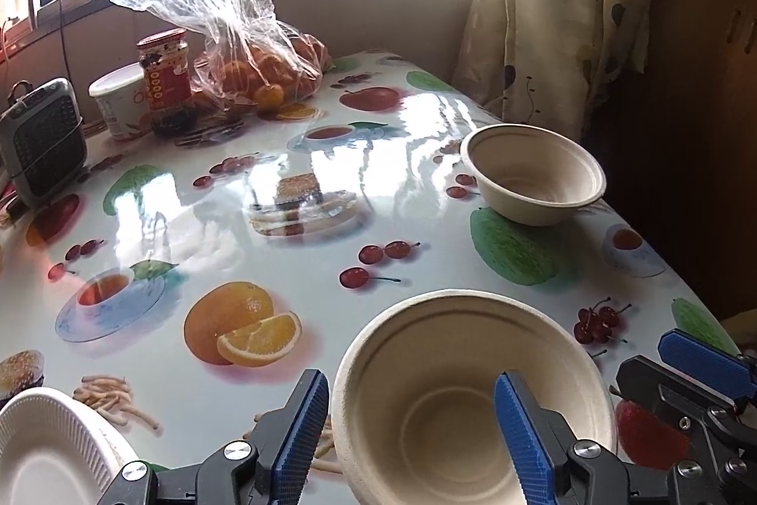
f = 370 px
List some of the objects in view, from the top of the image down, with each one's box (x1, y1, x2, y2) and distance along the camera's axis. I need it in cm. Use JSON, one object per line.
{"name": "glass jar", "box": [137, 28, 196, 136], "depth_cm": 29.1}
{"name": "orange fruit", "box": [291, 37, 320, 68], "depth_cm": 42.8}
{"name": "orange fruit", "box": [255, 54, 293, 84], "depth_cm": 39.0}
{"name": "orange fruit", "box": [220, 61, 261, 94], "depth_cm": 37.8}
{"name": "white plastic tub", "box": [89, 63, 150, 141], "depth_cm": 31.2}
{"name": "orange fruit", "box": [295, 69, 320, 99], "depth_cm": 42.6}
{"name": "orange fruit", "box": [253, 84, 285, 113], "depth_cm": 40.1}
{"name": "orange fruit", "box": [183, 282, 274, 365], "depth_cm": 22.5}
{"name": "orange fruit", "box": [217, 312, 302, 367], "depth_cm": 21.2}

